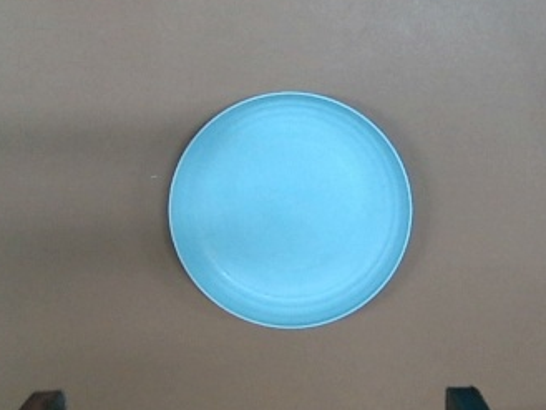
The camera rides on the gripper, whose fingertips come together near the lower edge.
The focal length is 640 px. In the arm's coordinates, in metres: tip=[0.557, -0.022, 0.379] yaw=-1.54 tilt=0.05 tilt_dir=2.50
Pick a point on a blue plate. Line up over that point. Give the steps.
Blue plate: pixel (291, 193)
Where the gripper would land: (297, 165)
Error right in the image ≈ -0.006 m
Error up in the image ≈ -0.024 m
Image right, in the arm's axes = (cos(yaw), sin(yaw)) = (cos(-1.54), sin(-1.54)) = (0.031, -1.000)
Image up, in the arm's axes = (-sin(yaw), cos(yaw)) = (1.000, 0.031)
Move = error right × image right + error up × image up = -0.006 × (0.031, -1.000) + (-0.024) × (1.000, 0.031) = (-0.024, 0.005) m
Goal = tip + move = (0.557, -0.022) + (-0.024, 0.005) = (0.533, -0.017) m
Distance to move = √((-0.024)² + 0.005²) = 0.025 m
Lined up already (within 0.02 m)? 0.025 ≥ 0.02, so no
